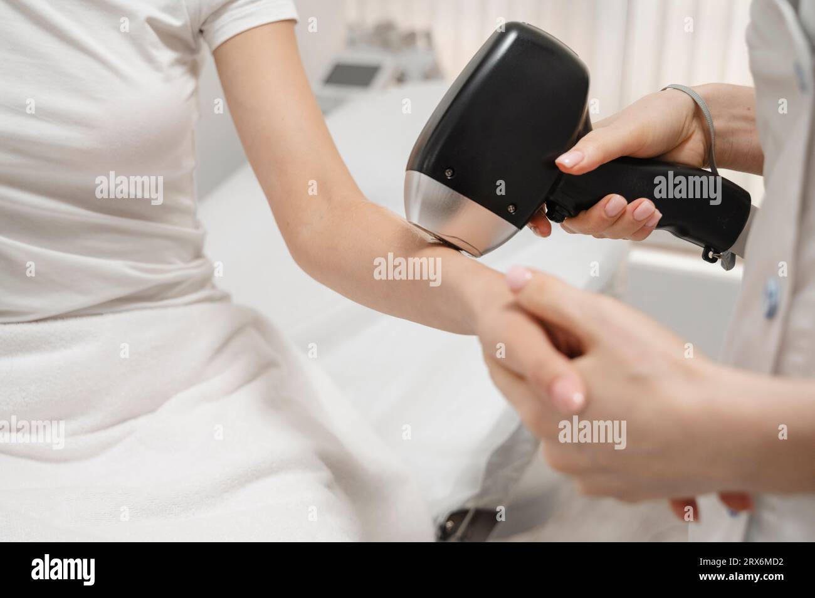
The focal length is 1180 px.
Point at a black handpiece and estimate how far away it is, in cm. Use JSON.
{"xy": [525, 145], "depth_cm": 73.5}
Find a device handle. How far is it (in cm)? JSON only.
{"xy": [666, 183], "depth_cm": 79.6}
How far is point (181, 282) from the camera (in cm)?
91.6
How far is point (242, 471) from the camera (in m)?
0.817
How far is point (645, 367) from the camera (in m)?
0.615
